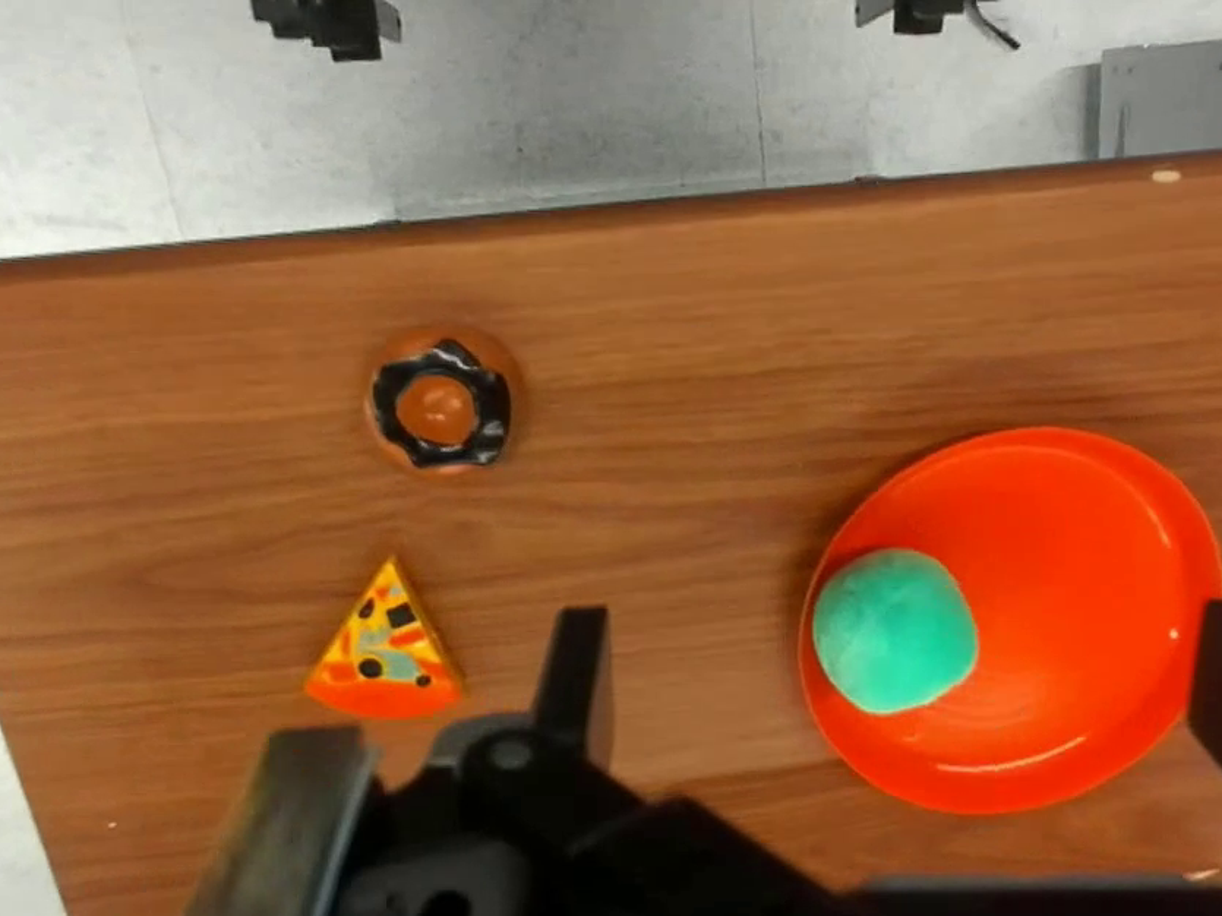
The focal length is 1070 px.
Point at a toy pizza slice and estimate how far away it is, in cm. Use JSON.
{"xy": [385, 675], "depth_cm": 45.4}
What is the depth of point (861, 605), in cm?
43.2
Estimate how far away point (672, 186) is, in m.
1.09
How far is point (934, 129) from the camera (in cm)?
108.5
